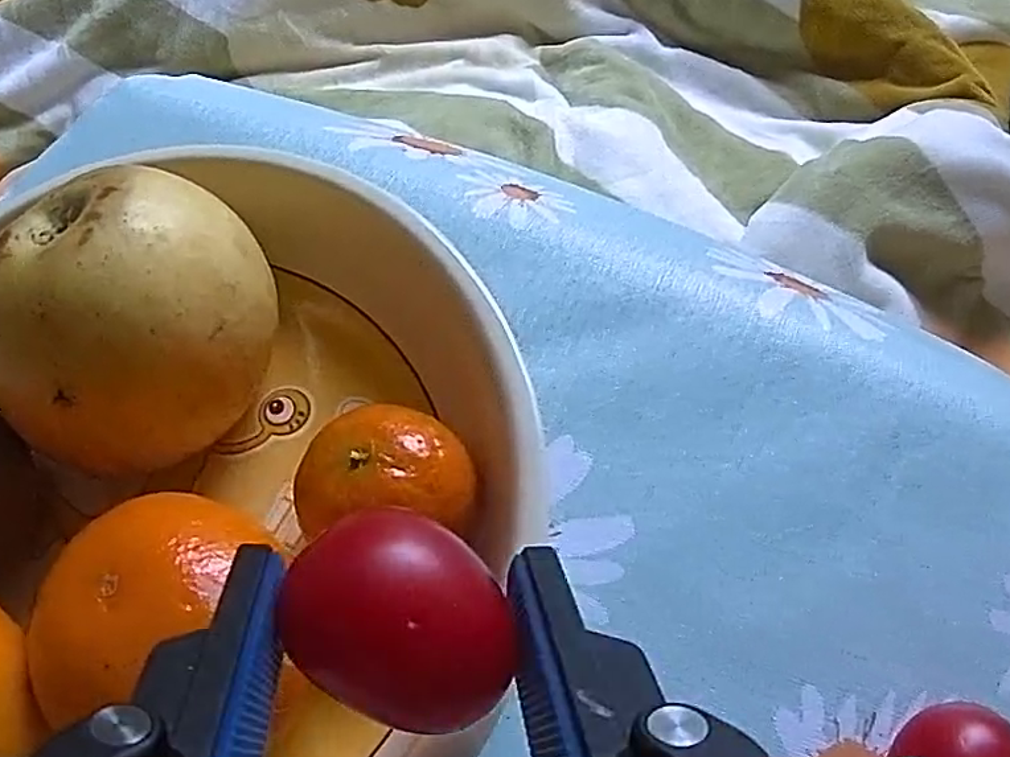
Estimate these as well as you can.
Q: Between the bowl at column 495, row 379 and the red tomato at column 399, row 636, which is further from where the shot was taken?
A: It would be the bowl.
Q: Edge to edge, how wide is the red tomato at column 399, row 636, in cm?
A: Something like 3.4 centimetres.
